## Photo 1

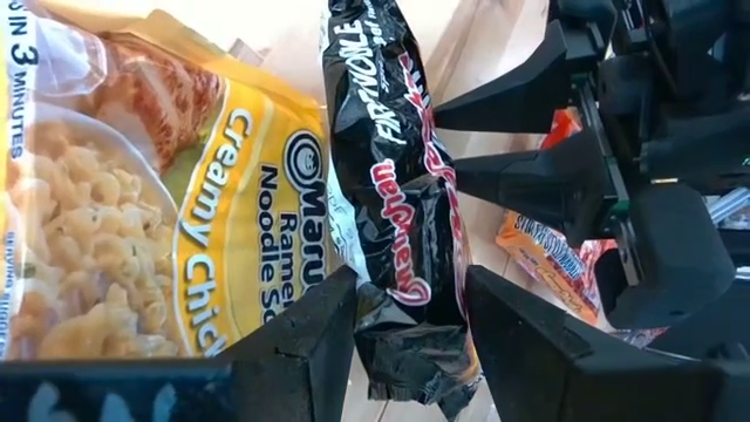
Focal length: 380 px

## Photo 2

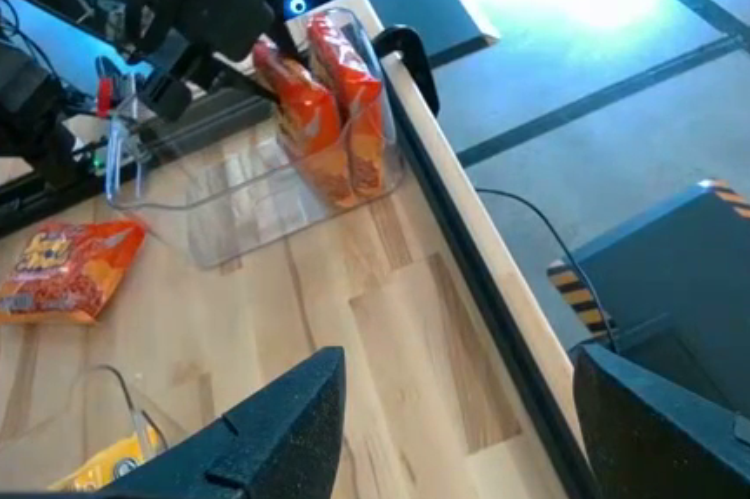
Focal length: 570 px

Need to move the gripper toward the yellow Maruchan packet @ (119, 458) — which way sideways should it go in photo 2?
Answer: left
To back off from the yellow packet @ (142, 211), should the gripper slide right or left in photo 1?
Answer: right
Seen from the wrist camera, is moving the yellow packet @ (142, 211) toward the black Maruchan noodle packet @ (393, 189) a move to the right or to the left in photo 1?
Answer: right
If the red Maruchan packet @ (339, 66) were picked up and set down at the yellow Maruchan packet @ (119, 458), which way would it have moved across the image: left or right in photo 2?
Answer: left
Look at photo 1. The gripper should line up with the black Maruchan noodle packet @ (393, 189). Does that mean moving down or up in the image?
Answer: up
